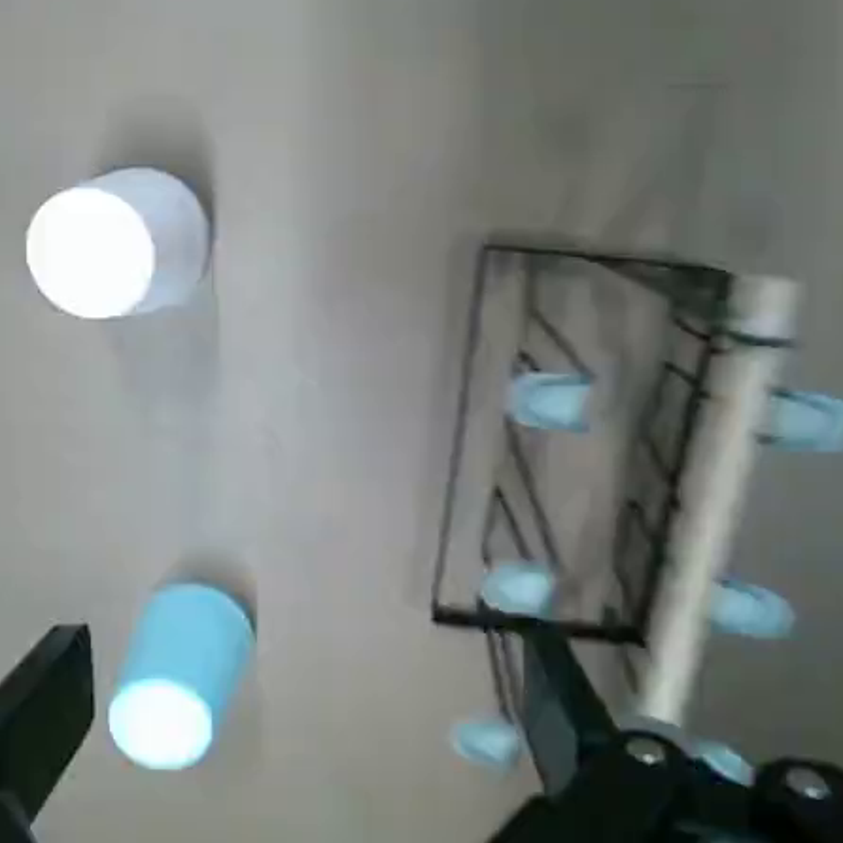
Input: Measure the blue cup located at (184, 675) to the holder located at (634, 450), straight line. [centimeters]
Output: 28.3cm
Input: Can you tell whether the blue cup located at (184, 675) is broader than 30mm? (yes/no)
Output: Yes
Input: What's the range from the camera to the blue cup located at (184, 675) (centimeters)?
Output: 38.7cm
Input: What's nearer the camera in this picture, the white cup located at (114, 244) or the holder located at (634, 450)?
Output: The white cup
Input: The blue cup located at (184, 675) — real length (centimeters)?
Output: 10.7cm
